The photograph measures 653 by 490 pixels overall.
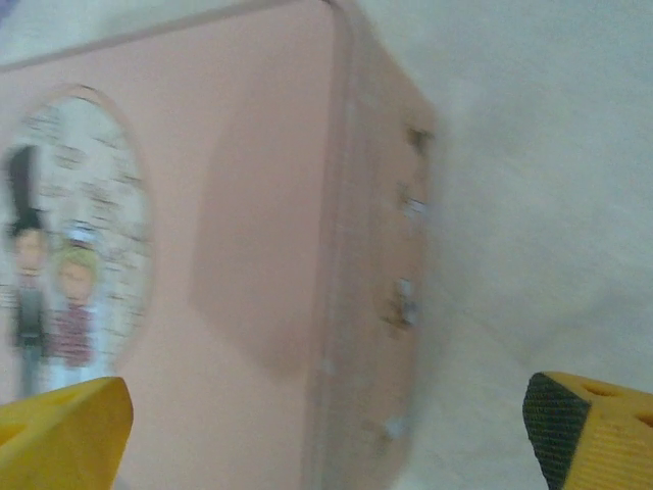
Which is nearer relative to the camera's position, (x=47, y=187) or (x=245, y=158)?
(x=245, y=158)

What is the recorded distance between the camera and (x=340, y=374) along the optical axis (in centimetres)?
11.1

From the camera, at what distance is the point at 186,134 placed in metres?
0.122

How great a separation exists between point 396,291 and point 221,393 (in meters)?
0.069

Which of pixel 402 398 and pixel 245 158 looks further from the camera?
pixel 402 398

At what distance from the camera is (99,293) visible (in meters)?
0.143

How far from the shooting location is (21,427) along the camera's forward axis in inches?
2.77

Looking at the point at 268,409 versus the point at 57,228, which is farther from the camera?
the point at 57,228

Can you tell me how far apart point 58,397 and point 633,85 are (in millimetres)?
192

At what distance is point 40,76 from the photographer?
0.529ft

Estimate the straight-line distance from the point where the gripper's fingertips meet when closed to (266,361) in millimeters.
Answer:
24

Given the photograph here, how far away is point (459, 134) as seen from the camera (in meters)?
0.165

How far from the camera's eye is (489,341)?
0.160m

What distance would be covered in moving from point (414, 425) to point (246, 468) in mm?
89

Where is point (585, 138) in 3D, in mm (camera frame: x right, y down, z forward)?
(96, -39, 144)

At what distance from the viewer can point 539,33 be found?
0.497 feet

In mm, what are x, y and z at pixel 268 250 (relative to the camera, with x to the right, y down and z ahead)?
(-14, 1, 109)

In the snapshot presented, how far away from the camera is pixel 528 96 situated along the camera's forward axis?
0.503 ft

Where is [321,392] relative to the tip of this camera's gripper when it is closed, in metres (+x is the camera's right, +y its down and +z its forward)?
(-0.001, 0.003, 0.011)

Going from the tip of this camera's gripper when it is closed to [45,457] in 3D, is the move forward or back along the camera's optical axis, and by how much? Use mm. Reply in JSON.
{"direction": "back", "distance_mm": 26}

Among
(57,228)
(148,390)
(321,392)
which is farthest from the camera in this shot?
(57,228)

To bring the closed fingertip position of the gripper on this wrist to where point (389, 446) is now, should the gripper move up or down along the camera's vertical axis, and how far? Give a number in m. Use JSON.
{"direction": "down", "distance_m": 0.042}

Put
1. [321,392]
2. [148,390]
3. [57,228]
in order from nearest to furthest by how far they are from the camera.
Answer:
[321,392], [148,390], [57,228]

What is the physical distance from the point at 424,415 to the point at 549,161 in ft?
0.378

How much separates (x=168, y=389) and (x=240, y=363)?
3.1 centimetres

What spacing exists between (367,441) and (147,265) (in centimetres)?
9.3

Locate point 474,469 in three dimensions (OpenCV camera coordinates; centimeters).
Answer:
(6.3, 9.1, 16.2)
